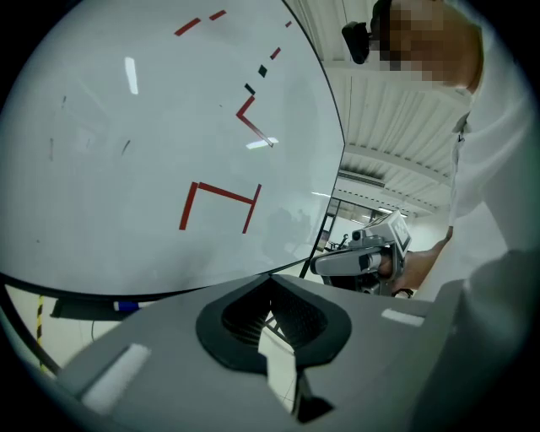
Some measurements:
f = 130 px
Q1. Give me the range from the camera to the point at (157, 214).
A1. about 15.0 cm

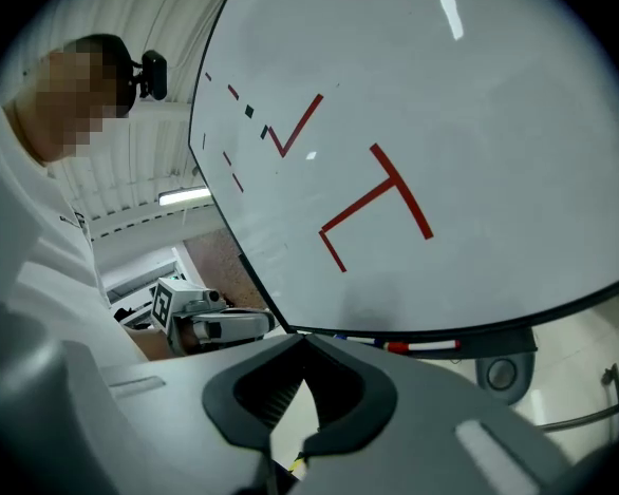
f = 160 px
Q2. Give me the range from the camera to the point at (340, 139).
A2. about 17.8 cm

